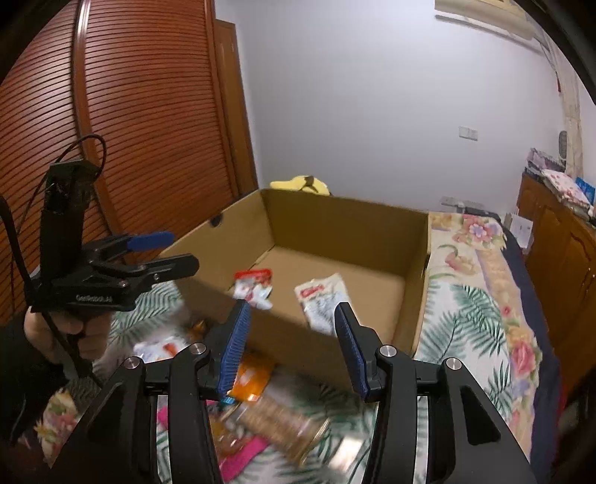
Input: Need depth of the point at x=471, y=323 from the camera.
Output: approx. 0.25 m
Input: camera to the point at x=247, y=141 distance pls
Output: approx. 2.01 m
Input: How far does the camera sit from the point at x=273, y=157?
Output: approx. 2.13 m
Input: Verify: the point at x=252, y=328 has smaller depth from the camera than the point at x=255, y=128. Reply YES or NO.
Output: YES
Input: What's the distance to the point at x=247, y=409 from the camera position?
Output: approx. 0.19 m
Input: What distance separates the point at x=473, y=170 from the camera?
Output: approx. 1.36 m
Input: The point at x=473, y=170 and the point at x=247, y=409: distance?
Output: approx. 2.08 m
